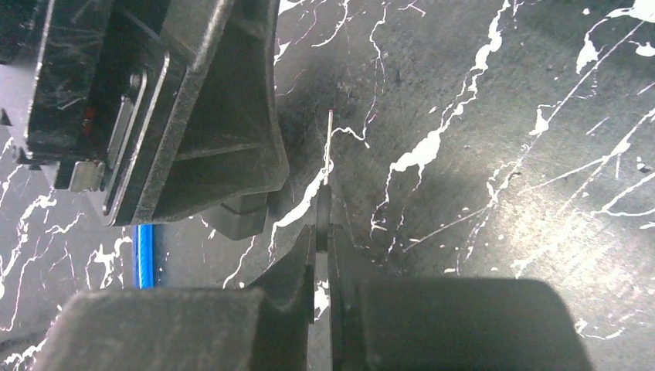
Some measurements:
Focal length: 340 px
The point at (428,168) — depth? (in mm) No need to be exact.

164 mm

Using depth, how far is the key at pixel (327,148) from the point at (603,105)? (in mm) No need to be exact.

125 mm

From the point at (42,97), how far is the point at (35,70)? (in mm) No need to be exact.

6 mm

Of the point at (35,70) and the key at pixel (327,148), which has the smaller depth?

the point at (35,70)

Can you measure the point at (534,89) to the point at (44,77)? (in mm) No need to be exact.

174 mm

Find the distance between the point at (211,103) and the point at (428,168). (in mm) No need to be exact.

106 mm

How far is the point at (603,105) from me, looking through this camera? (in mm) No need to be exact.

140 mm

